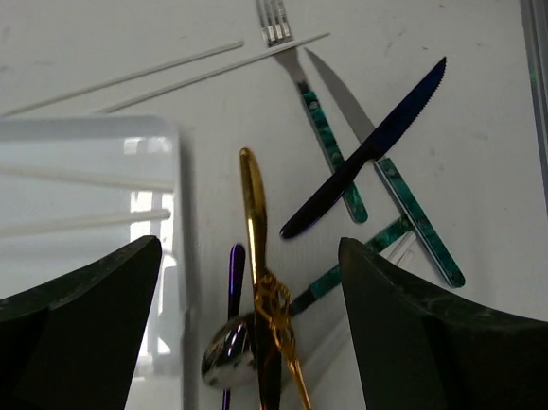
Quick one: depth of point x=350, y=309?
Answer:
The camera is 133 mm from point x=350, y=309.
What's the depth of point x=62, y=243 in this frame?
Answer:
That's 263 mm.
Please tell me the depth of point x=68, y=147 as seen from the camera.
Answer:
That's 276 mm.
Estimate depth: point x=327, y=63.
Answer:
Estimated at 326 mm.
What depth would a depth sensor at the camera report for point x=158, y=96?
Answer:
Roughly 297 mm from the viewpoint.
How much distance separates the camera from point x=88, y=212?
Answer:
Point x=88, y=212 sits about 270 mm away.
Where along the depth axis is point x=250, y=136, counting from the camera?
Answer:
Approximately 304 mm.
Tell me how far it is between point x=158, y=96 and point x=68, y=147.
Answer:
About 80 mm, straight-line.
